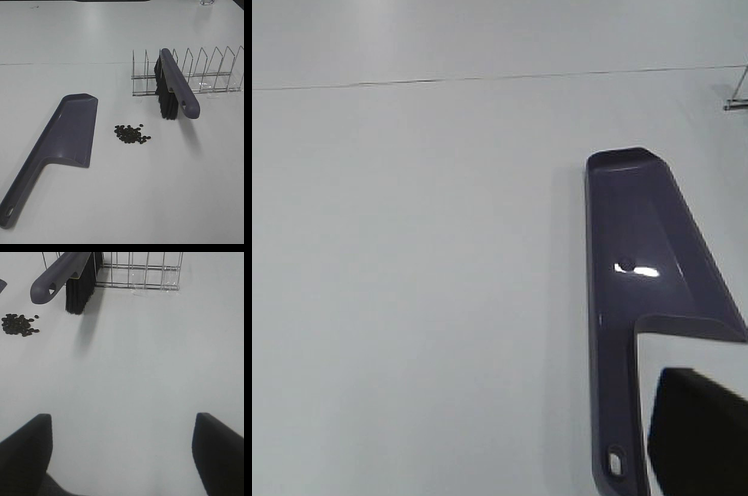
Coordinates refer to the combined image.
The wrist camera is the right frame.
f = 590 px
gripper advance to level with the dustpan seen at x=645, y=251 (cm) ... 34.1
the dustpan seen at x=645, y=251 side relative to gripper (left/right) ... right
